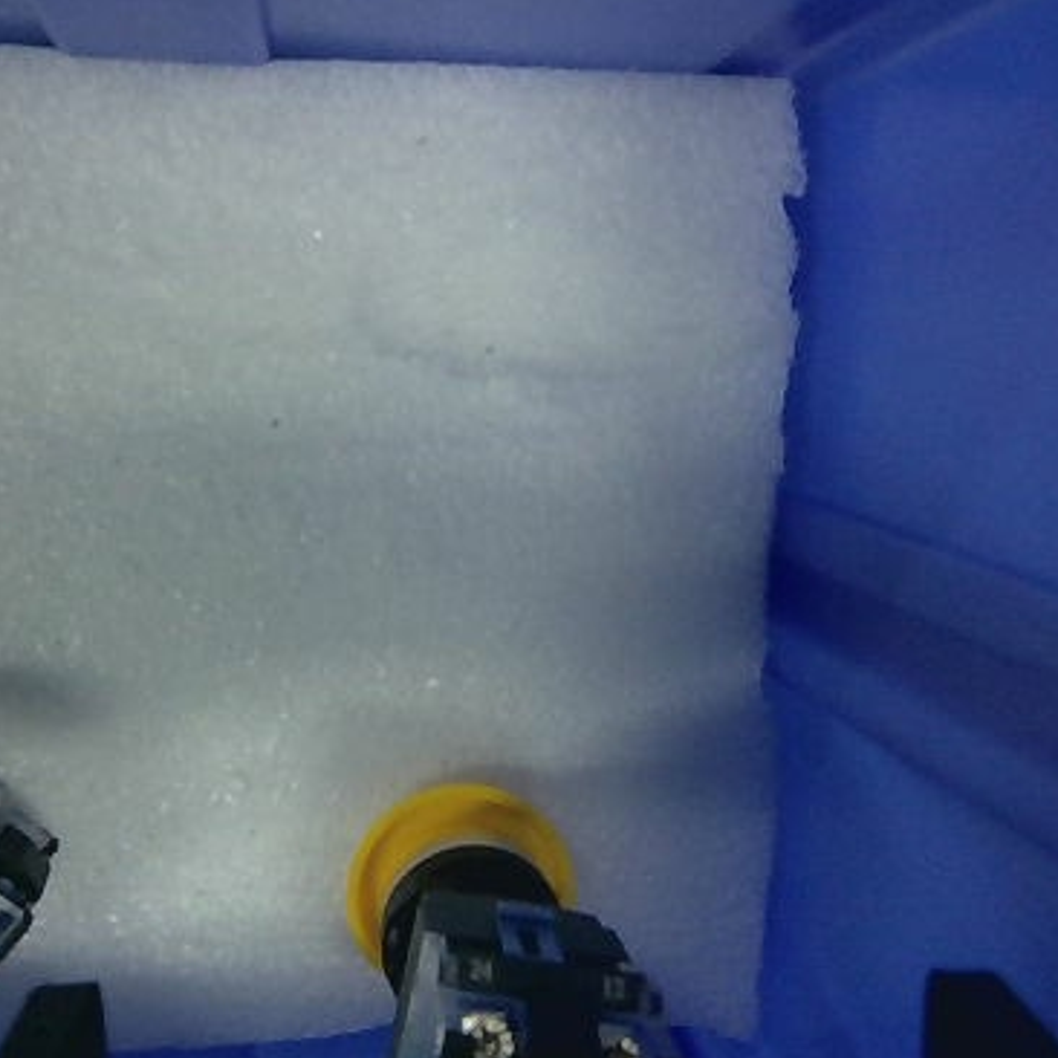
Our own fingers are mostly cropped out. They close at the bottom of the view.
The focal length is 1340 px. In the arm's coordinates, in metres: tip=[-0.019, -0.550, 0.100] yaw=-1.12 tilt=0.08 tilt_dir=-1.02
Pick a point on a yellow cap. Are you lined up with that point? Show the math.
Yellow cap: pixel (455, 816)
Spot straight below the gripper: (489, 966)
Gap right in the image ≈ 0.002 m
Gap up in the image ≈ 0.004 m
Image right, in the arm's axes = (cos(yaw), sin(yaw)) = (cos(-1.12), sin(-1.12)) = (0.436, -0.900)
Image up, in the arm's axes = (-sin(yaw), cos(yaw)) = (0.900, 0.436)
Move = gap right × image right + gap up × image up = 0.002 × (0.436, -0.900) + 0.004 × (0.900, 0.436) = (0.004, 0.000) m
Target = tip + move = (-0.019, -0.550) + (0.004, 0.000) = (-0.015, -0.550) m
Distance to move = √(0.004² + 0.000²) = 0.004 m
Lined up (within 0.02 m)? 0.004 < 0.02, so yes
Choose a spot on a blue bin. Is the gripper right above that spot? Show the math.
Blue bin: pixel (1044, 550)
Spot straight below the gripper: (489, 966)
Gap right in the image ≈ 0.068 m
Gap up in the image ≈ 0.054 m
Image right, in the arm's axes = (cos(yaw), sin(yaw)) = (cos(-1.12), sin(-1.12)) = (0.436, -0.900)
Image up, in the arm's axes = (-sin(yaw), cos(yaw)) = (0.900, 0.436)
Move = gap right × image right + gap up × image up = 0.068 × (0.436, -0.900) + 0.054 × (0.900, 0.436) = (0.078, -0.038) m
Target = tip + move = (-0.019, -0.550) + (0.078, -0.038) = (0.059, -0.588) m
Distance to move = √(0.078² + (-0.038)²) = 0.087 m
Lined up (within 0.02 m)? 0.087 ≥ 0.02, so no
